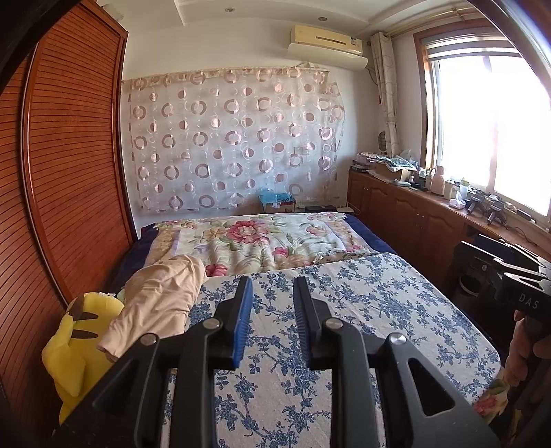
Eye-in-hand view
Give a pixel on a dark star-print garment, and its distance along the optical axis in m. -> dark star-print garment not visible
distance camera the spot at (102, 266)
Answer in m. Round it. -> 0.76 metres
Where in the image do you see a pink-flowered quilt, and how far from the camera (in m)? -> (258, 241), 1.18 metres
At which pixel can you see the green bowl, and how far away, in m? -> not in view
